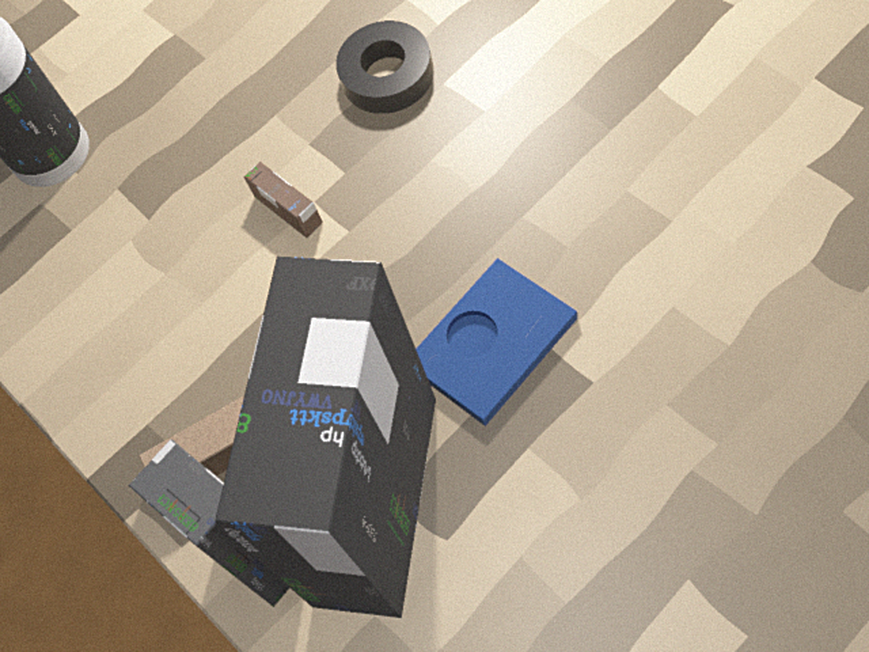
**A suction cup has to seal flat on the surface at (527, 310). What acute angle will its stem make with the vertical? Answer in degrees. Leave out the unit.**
0

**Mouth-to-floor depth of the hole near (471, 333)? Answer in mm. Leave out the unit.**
6

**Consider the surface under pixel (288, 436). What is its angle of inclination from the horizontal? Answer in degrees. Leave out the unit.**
0

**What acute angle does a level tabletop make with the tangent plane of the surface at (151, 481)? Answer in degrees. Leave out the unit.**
0

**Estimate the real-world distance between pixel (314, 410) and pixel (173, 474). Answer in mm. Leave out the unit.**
91

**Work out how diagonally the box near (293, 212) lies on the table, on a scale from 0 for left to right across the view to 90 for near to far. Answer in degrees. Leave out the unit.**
43

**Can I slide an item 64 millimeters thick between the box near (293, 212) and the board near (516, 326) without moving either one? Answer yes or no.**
Yes

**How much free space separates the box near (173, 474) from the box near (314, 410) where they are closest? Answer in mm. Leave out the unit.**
7

